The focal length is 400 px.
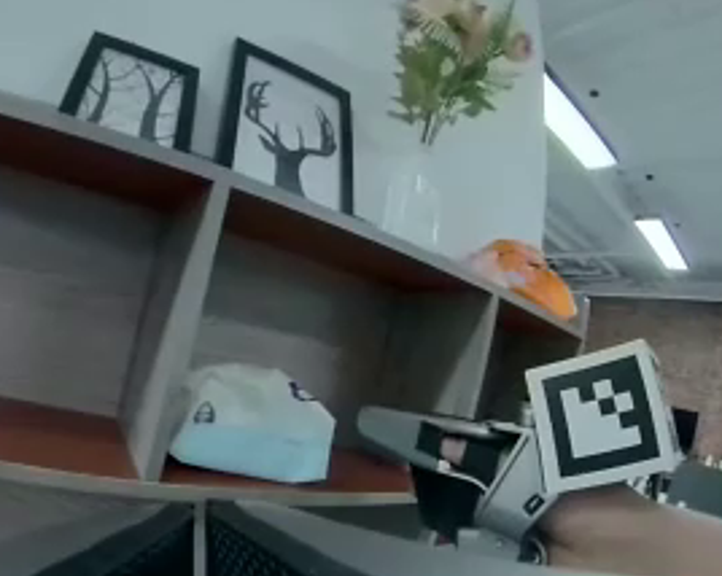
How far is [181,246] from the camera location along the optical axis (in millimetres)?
273

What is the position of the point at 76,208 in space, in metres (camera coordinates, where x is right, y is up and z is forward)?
(-0.238, 0.073, 0.287)

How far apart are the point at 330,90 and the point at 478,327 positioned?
31.4 centimetres

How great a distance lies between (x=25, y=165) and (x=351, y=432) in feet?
1.499

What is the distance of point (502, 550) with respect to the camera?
0.704 ft

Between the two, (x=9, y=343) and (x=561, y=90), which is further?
(x=561, y=90)

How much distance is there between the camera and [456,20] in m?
0.380

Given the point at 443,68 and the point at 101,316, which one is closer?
the point at 101,316

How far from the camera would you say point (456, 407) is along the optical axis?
0.442 m

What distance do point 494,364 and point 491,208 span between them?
0.811 feet

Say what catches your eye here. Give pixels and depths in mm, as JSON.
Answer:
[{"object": "pack", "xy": [254, 426], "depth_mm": 300}]

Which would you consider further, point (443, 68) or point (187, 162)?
point (443, 68)

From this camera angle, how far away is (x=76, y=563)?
2.17 inches

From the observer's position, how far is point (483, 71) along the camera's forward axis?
1.410 feet

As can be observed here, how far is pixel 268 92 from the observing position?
1.319 ft

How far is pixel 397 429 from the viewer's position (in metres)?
0.273

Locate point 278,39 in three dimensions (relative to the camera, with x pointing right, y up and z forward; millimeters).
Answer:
(-79, 295, 435)

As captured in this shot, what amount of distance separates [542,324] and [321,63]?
1.420ft
